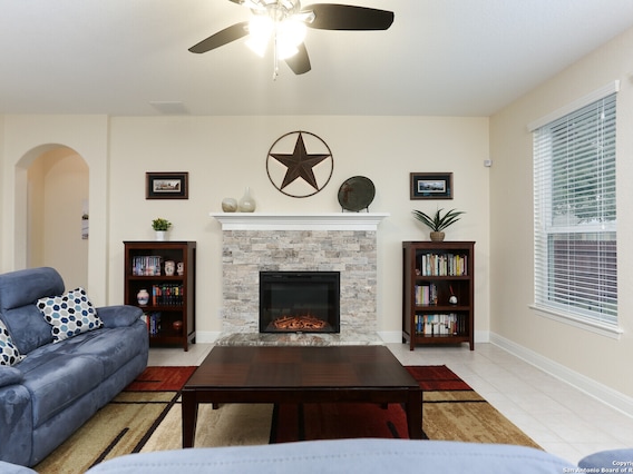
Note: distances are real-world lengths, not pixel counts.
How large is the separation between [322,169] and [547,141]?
2282 mm

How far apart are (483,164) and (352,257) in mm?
1964

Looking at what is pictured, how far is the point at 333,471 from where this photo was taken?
1.67 ft

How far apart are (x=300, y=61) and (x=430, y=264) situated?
279cm

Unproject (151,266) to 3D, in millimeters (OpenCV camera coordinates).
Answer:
(-1919, 341, 4245)

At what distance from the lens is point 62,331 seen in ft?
9.19

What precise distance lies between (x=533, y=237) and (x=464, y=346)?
1472 mm

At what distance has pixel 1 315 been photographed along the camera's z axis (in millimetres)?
2524

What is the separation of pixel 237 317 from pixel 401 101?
117 inches

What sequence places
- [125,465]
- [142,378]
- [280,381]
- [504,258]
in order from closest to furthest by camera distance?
[125,465]
[280,381]
[142,378]
[504,258]

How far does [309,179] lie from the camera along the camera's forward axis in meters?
4.45

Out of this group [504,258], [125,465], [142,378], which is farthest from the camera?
[504,258]

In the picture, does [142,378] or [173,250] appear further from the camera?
[173,250]

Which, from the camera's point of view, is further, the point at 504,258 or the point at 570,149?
the point at 504,258

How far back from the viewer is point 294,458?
53 cm

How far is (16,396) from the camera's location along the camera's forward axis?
1.74 metres

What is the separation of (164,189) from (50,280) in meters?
1.72

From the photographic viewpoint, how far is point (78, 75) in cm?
324

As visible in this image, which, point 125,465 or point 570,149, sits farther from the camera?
point 570,149

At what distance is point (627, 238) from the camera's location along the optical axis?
2686 mm

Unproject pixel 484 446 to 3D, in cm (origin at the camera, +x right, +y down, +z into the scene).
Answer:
(25, 31, 57)

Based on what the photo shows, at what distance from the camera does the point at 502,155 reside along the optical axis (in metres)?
4.31

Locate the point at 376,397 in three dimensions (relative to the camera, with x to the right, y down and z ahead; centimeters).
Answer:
(31, 85, 197)
